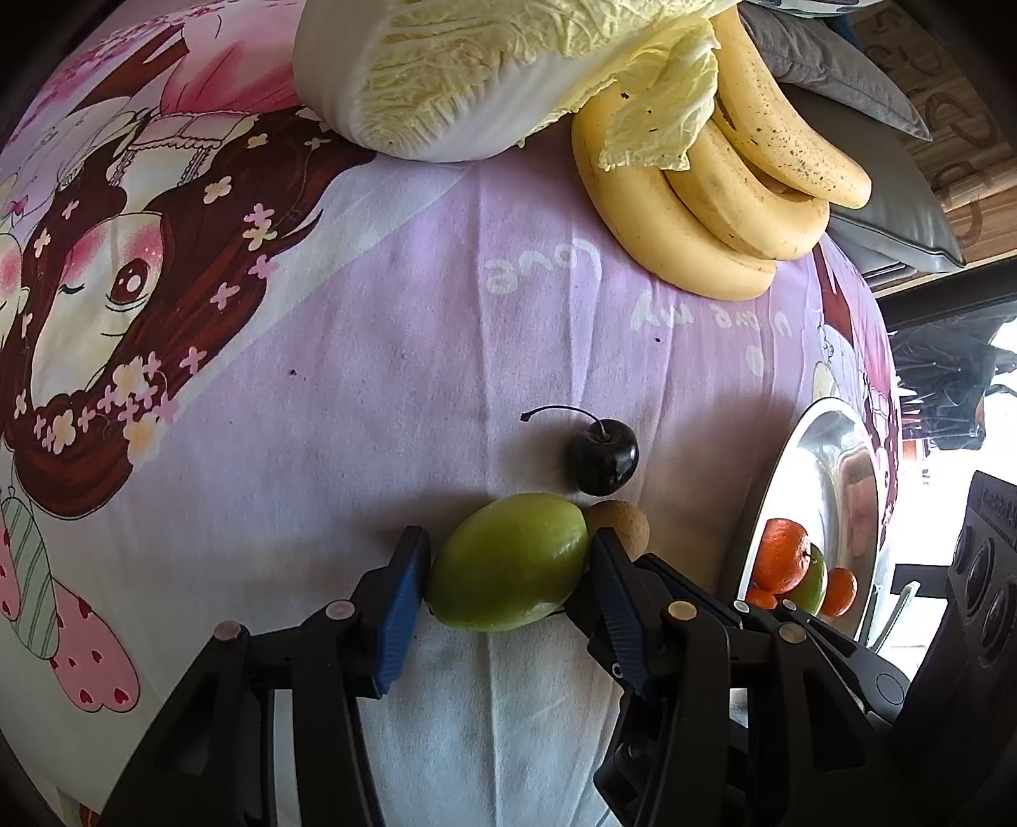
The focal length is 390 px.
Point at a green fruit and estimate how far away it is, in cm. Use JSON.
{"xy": [510, 563], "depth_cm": 10.2}
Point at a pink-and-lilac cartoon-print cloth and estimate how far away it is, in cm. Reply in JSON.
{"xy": [280, 345], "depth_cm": 10.9}
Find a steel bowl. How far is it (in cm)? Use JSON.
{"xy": [820, 483], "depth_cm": 18.3}
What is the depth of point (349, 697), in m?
0.055
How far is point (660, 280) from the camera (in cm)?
16.4
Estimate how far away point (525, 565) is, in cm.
10.2
